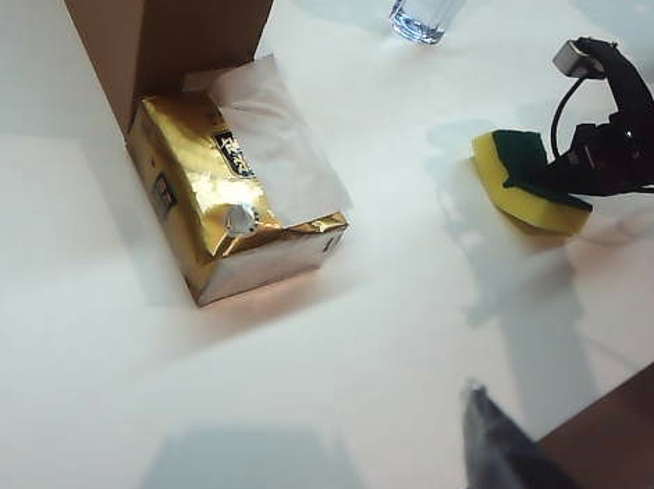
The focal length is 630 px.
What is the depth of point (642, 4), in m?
0.89
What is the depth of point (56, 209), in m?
0.42
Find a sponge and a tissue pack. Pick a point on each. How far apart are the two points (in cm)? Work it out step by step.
Sponge: at (509, 157), depth ≈ 54.0 cm
Tissue pack: at (231, 245), depth ≈ 37.5 cm
Offset across the image ≈ 23.1 cm
Depth offset = 54.0 - 37.5 = 16.5 cm
Straight-line distance = √(offset across the image² + depth offset²) = √(23.1² + 16.5²) = 28.4 cm
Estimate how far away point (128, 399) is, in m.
0.36
